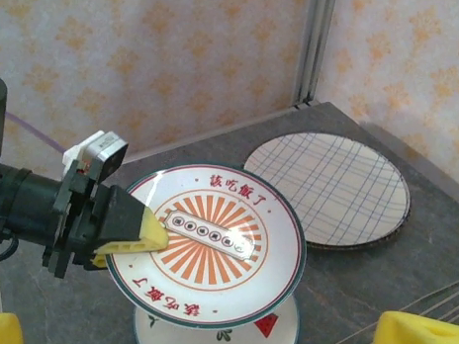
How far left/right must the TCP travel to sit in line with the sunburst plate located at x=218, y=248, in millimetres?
Right by 19 mm.
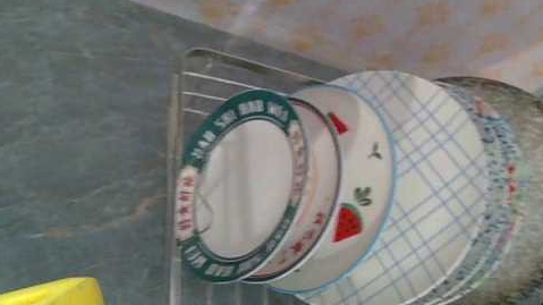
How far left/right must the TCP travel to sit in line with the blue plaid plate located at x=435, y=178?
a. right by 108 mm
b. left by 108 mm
a
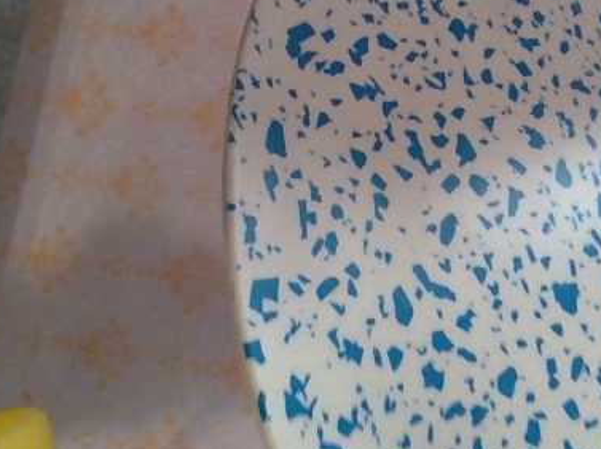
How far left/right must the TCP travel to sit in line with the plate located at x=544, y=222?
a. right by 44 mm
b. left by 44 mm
a
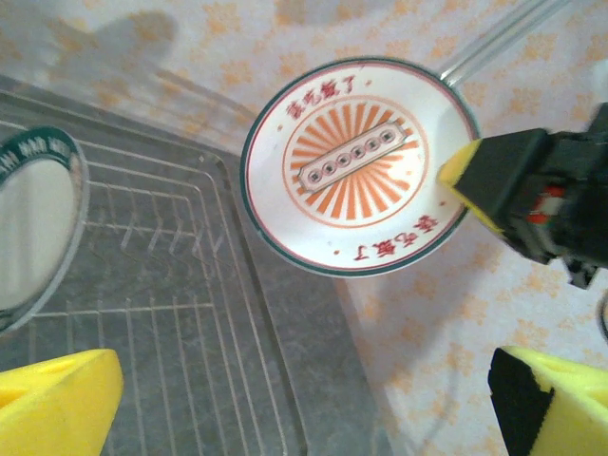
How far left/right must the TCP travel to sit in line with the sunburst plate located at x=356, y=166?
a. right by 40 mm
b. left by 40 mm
a
